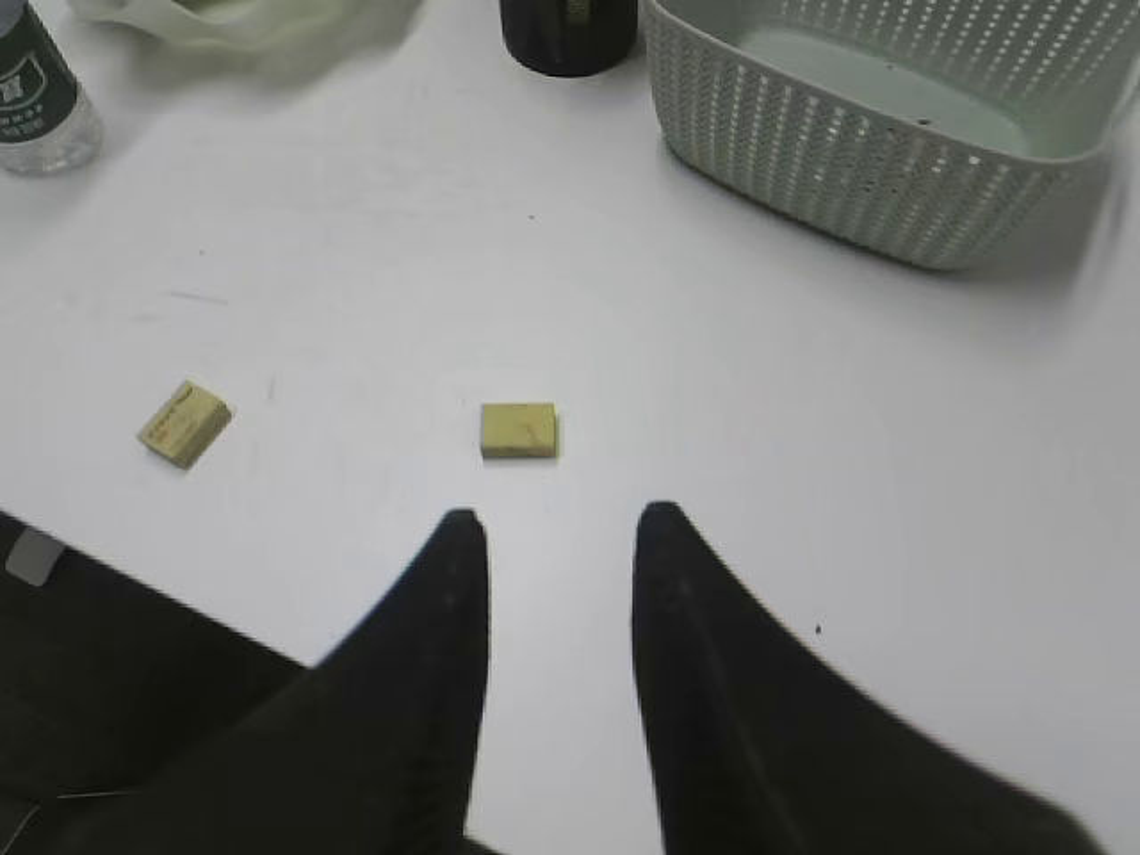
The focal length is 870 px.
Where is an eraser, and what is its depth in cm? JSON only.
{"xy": [519, 430], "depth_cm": 35.4}
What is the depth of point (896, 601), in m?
0.331
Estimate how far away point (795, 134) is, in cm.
36.3
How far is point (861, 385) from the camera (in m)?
0.375
